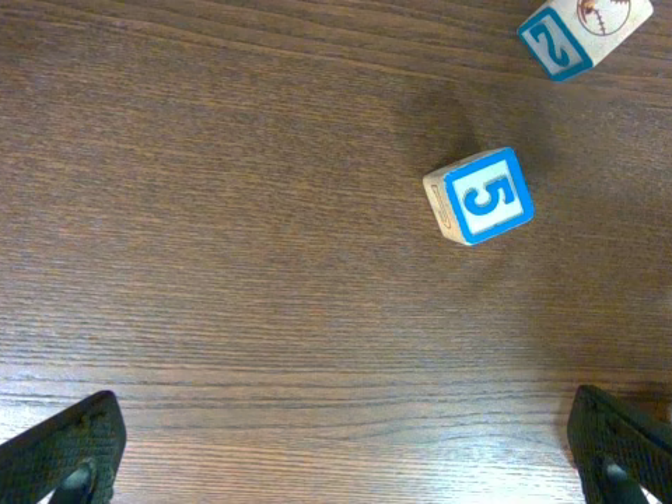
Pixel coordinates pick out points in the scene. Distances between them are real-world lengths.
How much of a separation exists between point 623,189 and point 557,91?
0.184 ft

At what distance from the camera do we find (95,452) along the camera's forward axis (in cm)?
8.6

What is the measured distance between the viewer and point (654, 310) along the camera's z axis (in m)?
0.217

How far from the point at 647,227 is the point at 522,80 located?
0.093 metres

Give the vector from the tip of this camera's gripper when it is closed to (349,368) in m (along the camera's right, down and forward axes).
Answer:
(0.004, 0.021, 0.117)

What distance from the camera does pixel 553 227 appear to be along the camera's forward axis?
20.9 centimetres

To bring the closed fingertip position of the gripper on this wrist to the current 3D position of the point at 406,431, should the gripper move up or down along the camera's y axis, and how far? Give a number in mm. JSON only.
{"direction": "down", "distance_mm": 53}

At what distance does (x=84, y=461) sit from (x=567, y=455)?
0.226 m

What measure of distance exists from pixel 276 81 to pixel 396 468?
0.188m

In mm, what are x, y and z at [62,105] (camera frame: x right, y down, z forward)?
(-113, -60, 189)

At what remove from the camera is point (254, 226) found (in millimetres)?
201

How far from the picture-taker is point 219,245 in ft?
0.659

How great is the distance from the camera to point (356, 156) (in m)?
0.199

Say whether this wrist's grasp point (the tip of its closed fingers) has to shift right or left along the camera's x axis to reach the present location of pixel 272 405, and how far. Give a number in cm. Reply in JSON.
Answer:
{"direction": "left", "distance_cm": 3.2}

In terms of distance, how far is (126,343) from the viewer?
0.669 feet

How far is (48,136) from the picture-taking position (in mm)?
191

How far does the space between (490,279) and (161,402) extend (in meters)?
0.162

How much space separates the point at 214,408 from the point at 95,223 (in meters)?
0.097

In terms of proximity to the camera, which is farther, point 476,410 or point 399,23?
point 476,410

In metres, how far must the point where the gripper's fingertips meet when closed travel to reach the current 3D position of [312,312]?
0.113

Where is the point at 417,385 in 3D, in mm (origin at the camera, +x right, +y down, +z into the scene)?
(39, 64, 215)

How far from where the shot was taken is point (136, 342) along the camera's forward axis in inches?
8.04

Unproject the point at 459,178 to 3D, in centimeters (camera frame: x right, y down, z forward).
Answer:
(4.7, -2.8, 17.2)

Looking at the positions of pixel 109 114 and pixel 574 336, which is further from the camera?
pixel 574 336
